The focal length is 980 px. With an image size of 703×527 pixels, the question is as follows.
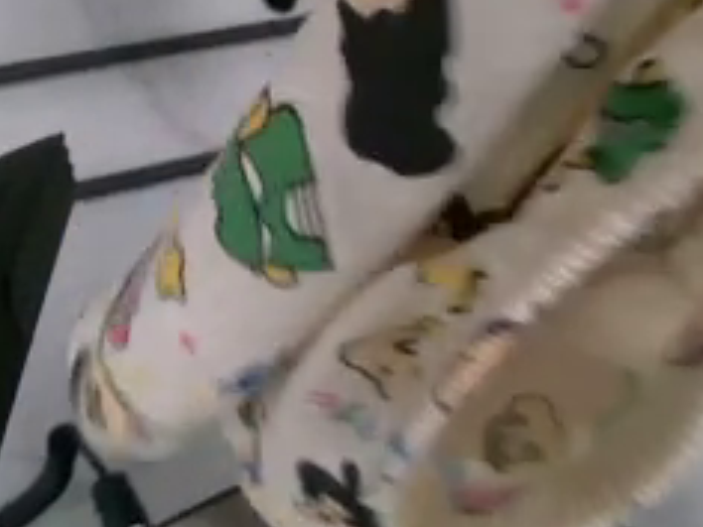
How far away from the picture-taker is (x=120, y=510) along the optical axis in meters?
0.60

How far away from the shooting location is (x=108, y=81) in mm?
944

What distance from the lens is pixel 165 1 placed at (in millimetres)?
1006

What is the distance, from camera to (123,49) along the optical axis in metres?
0.96

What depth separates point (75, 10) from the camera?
96.8 cm

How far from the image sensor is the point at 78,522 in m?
0.77

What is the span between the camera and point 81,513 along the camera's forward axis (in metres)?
0.77

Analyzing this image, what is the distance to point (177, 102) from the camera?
3.146 ft
